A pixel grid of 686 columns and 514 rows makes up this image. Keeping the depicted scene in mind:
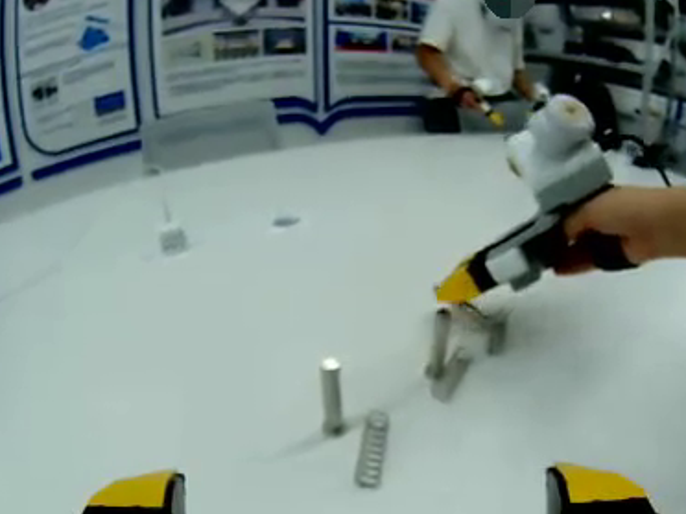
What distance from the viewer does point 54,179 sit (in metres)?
1.715

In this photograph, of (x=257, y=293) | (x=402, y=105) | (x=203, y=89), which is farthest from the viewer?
(x=402, y=105)

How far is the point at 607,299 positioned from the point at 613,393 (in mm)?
163

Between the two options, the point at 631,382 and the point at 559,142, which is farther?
the point at 631,382

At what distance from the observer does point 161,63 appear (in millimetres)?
1763

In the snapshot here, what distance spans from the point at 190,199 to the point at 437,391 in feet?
2.065

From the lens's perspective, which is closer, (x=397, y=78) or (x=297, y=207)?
(x=297, y=207)

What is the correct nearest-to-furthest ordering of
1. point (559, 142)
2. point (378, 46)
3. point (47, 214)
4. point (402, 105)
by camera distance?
point (559, 142) → point (47, 214) → point (378, 46) → point (402, 105)

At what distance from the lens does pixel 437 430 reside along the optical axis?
24.2 cm

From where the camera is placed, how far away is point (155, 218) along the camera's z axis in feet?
2.123

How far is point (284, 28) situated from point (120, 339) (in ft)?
7.189

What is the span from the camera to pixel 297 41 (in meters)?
2.069

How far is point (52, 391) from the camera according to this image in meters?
0.269

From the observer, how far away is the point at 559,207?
9.88 inches

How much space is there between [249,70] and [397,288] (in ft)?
6.732

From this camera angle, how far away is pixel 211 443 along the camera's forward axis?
0.236 m

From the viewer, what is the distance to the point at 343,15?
2115 mm

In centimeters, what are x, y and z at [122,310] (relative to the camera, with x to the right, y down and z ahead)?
(-24.8, 5.5, 38.6)

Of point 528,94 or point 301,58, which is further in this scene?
point 301,58

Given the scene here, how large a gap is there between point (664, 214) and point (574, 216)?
0.232 ft

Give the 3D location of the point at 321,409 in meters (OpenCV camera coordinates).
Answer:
(-0.016, 0.109, 0.263)

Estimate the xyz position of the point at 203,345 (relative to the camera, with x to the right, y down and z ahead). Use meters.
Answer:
(-0.127, 0.078, 0.333)

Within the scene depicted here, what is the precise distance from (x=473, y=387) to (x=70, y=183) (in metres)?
2.276
